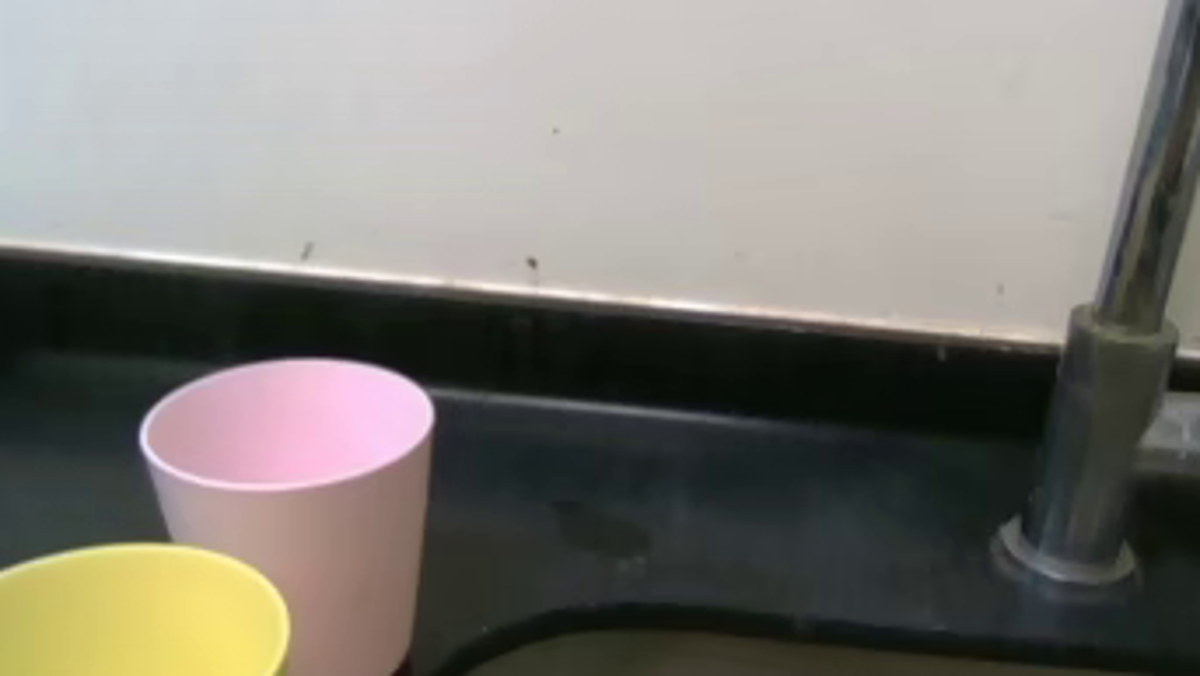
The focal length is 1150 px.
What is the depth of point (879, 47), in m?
0.451
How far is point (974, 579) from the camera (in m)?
0.409
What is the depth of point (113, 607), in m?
0.261
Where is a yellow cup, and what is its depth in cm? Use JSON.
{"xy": [127, 635], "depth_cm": 26.3}
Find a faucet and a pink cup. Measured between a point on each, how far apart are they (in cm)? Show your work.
Faucet: pixel (1131, 432), depth ~ 39.1 cm
Pink cup: pixel (281, 443), depth ~ 34.8 cm
Offset across the image ~ 27.5 cm
Depth offset = 39.1 - 34.8 = 4.3 cm
Distance = sqrt(offset across the image**2 + depth offset**2) = sqrt(27.5**2 + 4.3**2) = 27.8 cm
